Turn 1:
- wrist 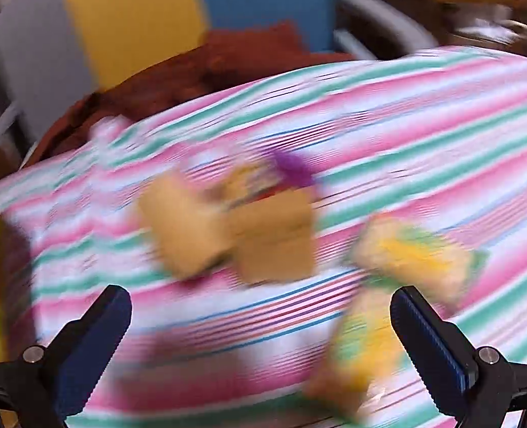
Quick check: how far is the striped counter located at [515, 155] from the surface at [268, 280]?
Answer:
12.0 inches
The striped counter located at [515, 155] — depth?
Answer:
10.4 inches
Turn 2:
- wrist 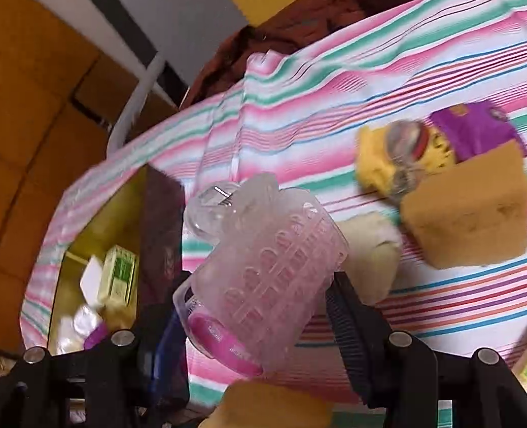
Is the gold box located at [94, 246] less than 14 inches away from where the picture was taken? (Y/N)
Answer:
N
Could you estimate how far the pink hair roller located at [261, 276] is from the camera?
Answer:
4.0 inches
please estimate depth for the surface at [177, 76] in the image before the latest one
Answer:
26.5 inches
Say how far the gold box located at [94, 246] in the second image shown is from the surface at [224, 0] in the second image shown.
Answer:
29.9 inches
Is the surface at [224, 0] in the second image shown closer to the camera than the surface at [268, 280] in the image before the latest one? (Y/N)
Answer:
N
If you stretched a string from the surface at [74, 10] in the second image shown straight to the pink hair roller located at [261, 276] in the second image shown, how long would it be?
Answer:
65.3 inches
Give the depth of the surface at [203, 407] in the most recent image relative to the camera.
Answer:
8.4 inches
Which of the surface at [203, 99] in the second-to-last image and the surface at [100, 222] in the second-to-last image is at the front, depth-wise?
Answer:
the surface at [100, 222] in the second-to-last image
